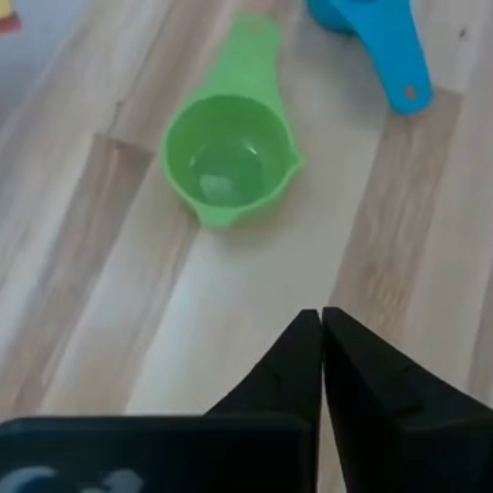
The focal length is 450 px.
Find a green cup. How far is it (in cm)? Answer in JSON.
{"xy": [233, 162], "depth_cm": 27.8}
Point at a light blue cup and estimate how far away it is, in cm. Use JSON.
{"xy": [397, 67], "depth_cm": 27.4}
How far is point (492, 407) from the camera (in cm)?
25.6
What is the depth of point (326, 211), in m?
0.28
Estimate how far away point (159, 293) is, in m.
0.26
